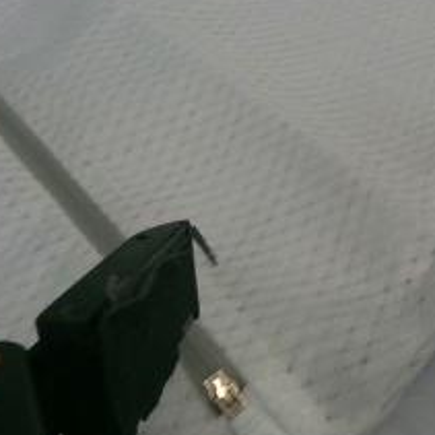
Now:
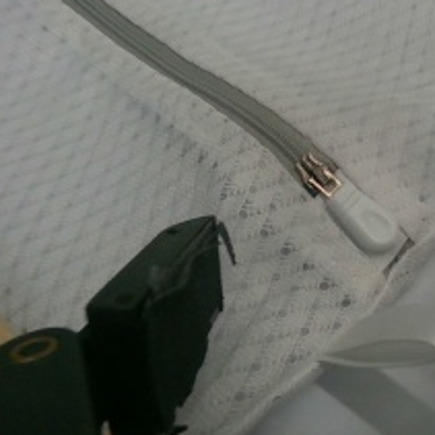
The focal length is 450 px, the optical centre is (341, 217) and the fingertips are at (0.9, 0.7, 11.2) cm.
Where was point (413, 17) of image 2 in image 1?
[347, 214]
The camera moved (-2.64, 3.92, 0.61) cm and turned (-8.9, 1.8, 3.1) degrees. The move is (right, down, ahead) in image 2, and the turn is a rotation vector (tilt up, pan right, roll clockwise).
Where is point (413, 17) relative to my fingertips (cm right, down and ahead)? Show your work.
In image 1: (347, 214)
Lens distortion: small
Without the rotation = (347, 214) rotated by (8.9, -1.8, -3.1) degrees = (331, 144)
Disparity in y = 144 - 17 = 127 px
Pixels from centre = 144 - 217 = -73 px
Depth = (focal length * move down - pixels from centre * move ahead) / disparity = (450 * 3.92 - (-73) * 0.61) / 127 = (1764 - (-44.53)) / 127 = 1808.53 / 127 = 14.2 cm
Right of the camera = (x - centre x) * depth / focal length = (413 - 341) * 14.2 / 450 = 2.3 cm
Down from the camera = (y - centre y) * depth / focal length = (17 - 217) * 14.2 / 450 = -6.3 cm
Offset = (right, down, depth) - fingertips = (2.3, -6.3, 14.2) - (0.9, 0.7, 11.2) = (1.4, -7.0, 3.0) cm
Between the fingers? no
